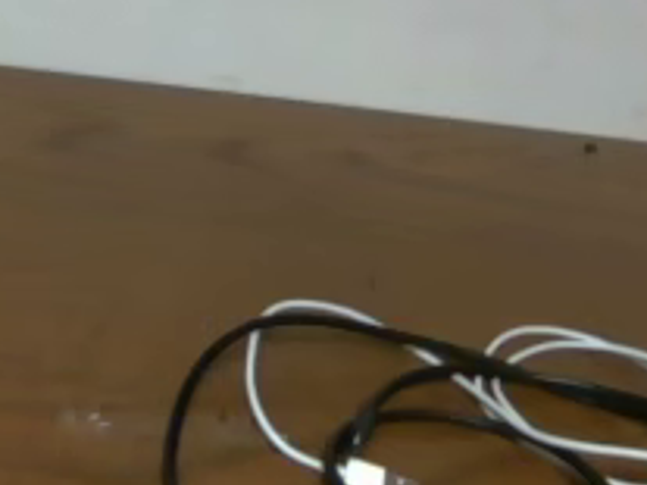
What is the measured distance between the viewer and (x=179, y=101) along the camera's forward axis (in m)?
0.60

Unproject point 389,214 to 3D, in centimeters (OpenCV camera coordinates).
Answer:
(3.1, -1.5, 53.4)

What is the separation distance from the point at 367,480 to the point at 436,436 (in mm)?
42

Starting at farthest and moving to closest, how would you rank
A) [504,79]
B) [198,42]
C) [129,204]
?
[504,79], [198,42], [129,204]

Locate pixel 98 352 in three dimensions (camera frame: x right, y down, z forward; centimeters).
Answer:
(-8.7, 4.2, 38.2)

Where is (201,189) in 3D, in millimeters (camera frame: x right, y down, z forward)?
(-63, -27, 513)

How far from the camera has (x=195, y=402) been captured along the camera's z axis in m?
0.37

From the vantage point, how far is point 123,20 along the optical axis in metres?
0.59

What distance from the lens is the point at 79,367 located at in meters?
0.37

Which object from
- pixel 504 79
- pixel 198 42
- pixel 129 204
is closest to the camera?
pixel 129 204

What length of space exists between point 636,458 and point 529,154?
0.878 ft

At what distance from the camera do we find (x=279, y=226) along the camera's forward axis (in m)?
0.50

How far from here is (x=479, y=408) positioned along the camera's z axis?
0.41m

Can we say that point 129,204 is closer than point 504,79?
Yes

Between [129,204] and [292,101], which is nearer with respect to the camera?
[129,204]

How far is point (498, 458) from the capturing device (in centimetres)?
38.8

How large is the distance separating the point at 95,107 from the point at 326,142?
0.442 feet

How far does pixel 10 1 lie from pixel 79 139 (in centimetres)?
10.6

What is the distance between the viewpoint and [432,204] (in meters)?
0.56

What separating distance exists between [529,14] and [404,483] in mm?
372

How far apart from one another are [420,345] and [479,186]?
0.18 meters

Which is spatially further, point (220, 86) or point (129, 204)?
point (220, 86)

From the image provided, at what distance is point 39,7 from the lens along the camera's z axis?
576mm
